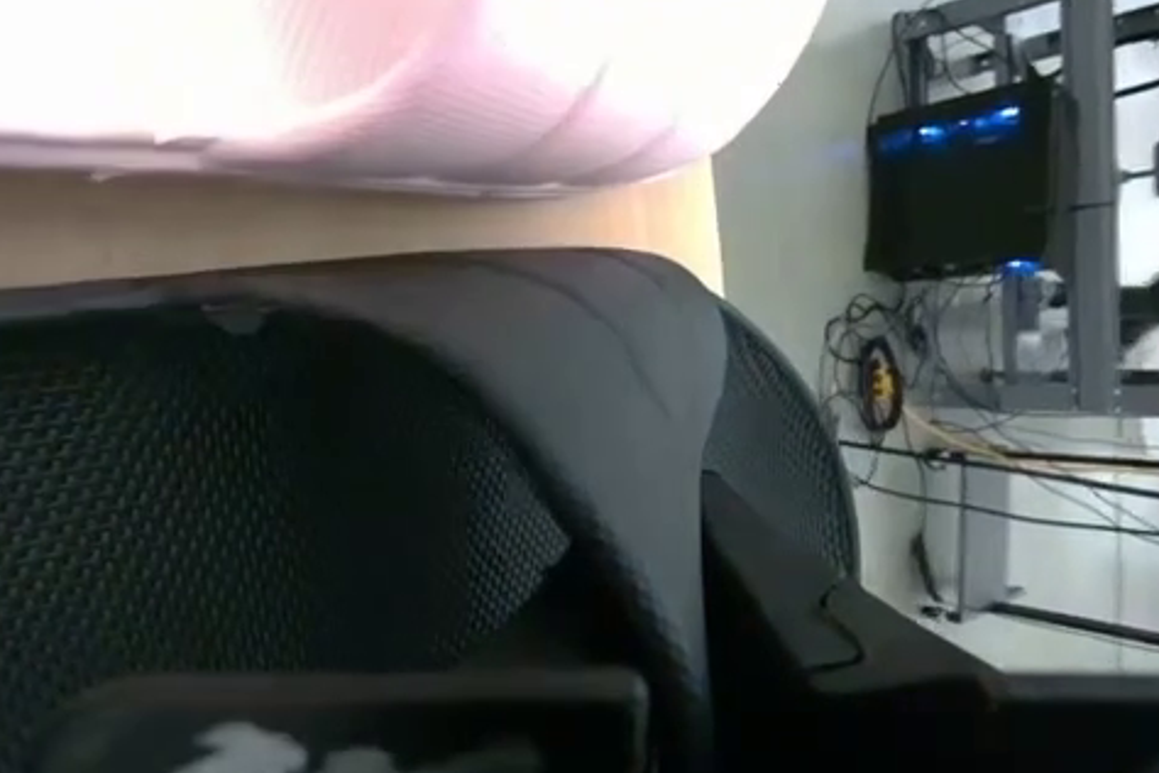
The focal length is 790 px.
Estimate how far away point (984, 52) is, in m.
2.40
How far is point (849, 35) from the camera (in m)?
2.20
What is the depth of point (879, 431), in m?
2.35
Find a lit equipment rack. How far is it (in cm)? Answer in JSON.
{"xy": [971, 174], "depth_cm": 211.4}
